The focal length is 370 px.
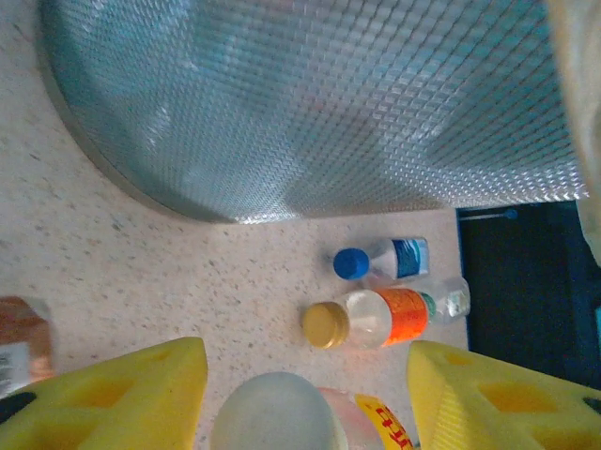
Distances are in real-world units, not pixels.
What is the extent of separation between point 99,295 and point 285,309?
156mm

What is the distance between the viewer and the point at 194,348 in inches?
3.33

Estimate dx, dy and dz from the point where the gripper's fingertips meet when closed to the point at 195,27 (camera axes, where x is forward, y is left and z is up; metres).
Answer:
(0.023, 0.035, 0.097)

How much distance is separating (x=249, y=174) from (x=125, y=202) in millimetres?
108

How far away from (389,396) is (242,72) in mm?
436

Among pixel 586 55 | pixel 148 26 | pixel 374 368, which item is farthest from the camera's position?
pixel 374 368

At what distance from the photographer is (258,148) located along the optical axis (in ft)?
0.455

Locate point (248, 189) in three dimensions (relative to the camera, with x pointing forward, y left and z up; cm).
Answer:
(17.1, 2.4, 1.6)

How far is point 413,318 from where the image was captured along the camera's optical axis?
0.378 metres

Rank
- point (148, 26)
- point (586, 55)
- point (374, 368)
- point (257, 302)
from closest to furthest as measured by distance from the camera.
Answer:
1. point (586, 55)
2. point (148, 26)
3. point (257, 302)
4. point (374, 368)

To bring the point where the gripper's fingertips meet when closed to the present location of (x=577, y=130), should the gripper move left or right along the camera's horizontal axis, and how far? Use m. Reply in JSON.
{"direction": "right", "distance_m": 0.050}

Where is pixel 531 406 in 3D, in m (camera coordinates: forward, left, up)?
(0.067, -0.043, -0.034)

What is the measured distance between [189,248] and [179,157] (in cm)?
10.4

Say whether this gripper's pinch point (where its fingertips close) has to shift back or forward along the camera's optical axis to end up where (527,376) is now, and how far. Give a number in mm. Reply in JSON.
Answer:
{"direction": "back", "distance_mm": 24}

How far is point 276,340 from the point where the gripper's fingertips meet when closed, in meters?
0.226

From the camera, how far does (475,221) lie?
2.392ft

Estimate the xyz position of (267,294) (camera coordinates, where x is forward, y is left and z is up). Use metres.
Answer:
(0.306, 0.028, -0.059)

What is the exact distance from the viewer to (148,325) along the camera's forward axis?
226 millimetres

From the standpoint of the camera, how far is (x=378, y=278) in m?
0.371

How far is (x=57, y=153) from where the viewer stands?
0.197m

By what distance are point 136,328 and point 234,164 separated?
0.433 ft

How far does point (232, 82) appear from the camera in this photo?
0.391 feet

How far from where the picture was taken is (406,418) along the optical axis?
47.0cm

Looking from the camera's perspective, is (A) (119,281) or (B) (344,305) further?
(B) (344,305)

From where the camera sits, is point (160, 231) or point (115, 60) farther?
point (160, 231)

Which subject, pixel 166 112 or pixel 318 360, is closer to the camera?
pixel 166 112

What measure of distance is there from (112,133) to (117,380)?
0.474 ft
